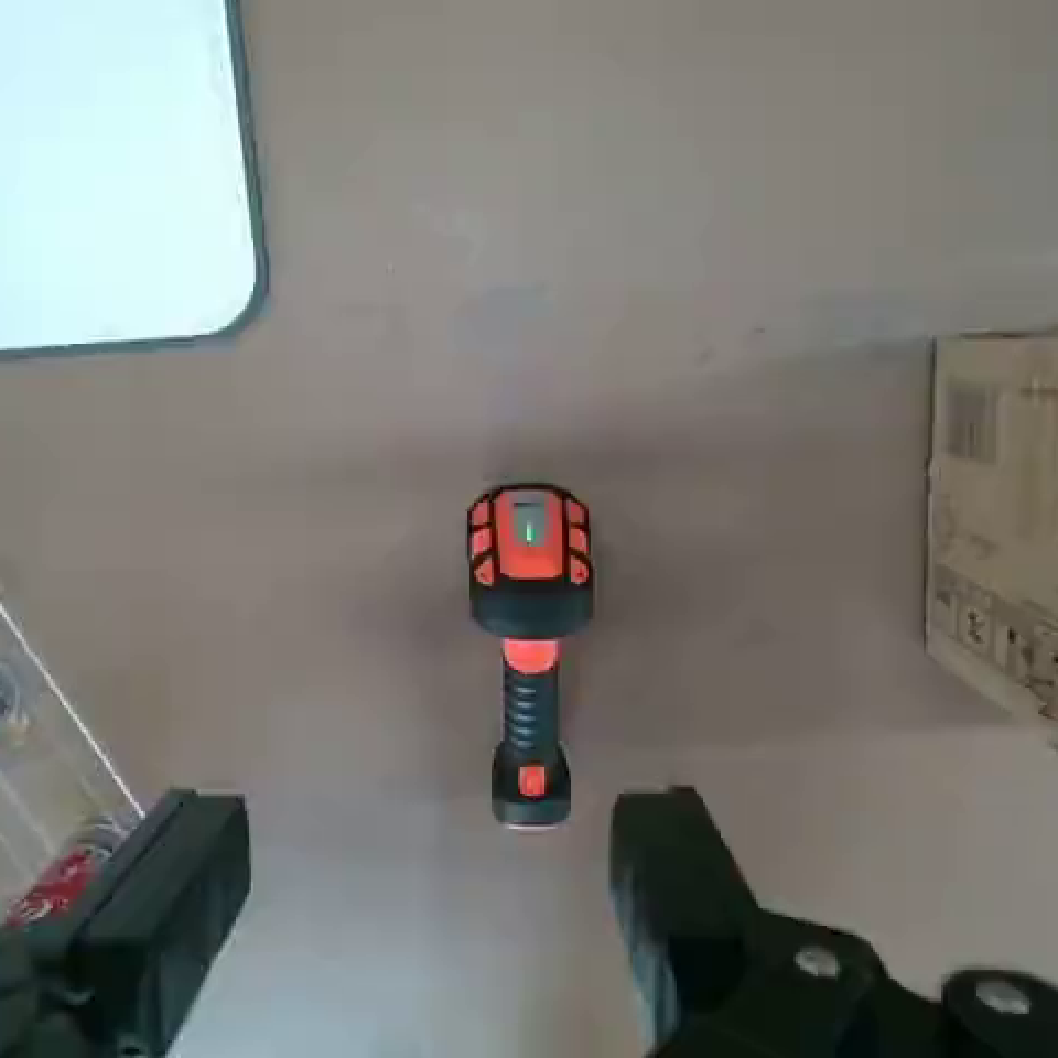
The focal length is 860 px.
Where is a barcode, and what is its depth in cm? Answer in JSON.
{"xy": [970, 406], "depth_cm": 46.8}
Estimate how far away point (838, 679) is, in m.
0.56
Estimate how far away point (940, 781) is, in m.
0.58
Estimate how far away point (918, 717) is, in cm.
56.5
